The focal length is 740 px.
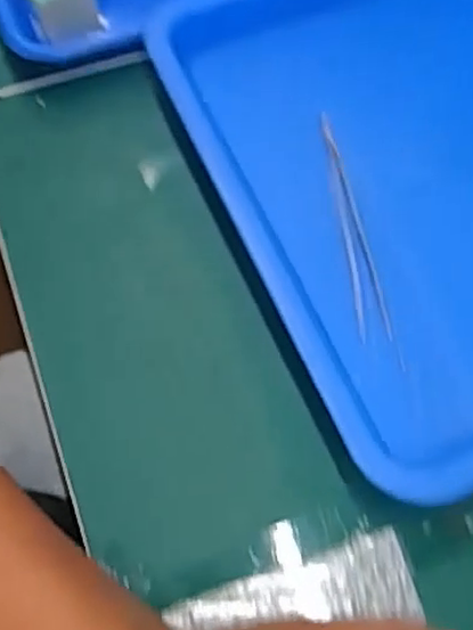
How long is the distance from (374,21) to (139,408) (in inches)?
11.67

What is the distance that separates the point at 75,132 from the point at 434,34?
24.3cm

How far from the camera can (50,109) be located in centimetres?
45.8

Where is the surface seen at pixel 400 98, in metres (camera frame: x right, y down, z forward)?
(0.113, -0.148, 0.495)

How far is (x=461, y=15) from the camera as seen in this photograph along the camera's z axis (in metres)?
0.472

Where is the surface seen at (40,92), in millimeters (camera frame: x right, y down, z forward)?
(-120, -138, 460)

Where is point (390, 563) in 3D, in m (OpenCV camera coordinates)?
(0.072, 0.116, 0.342)

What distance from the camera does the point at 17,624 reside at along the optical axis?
0.971 feet

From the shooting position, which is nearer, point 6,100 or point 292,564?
point 292,564

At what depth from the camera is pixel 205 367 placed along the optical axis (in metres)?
0.403

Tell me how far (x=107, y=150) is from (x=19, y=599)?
0.827ft

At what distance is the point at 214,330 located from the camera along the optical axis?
1.336 ft

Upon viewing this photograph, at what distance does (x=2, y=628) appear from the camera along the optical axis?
297mm

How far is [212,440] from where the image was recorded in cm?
38.7

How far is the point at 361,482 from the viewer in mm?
360

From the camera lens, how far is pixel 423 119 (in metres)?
0.494

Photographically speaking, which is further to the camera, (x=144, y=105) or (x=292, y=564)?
(x=144, y=105)

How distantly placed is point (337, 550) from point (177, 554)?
7.6 cm

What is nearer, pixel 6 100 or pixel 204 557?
pixel 204 557

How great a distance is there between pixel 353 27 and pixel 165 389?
27.2 centimetres

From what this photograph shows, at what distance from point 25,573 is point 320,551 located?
0.132 metres
